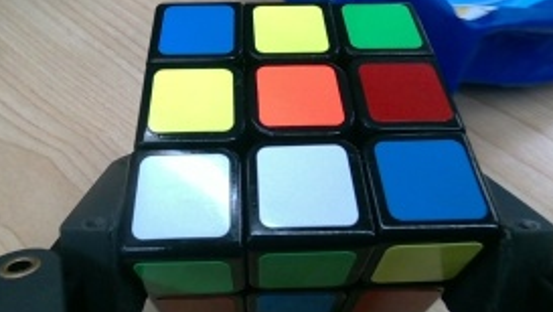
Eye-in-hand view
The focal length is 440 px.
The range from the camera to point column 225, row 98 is 8 cm.
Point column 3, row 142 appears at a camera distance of 14 cm.
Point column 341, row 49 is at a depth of 8 cm.
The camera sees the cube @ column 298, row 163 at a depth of 7 cm.
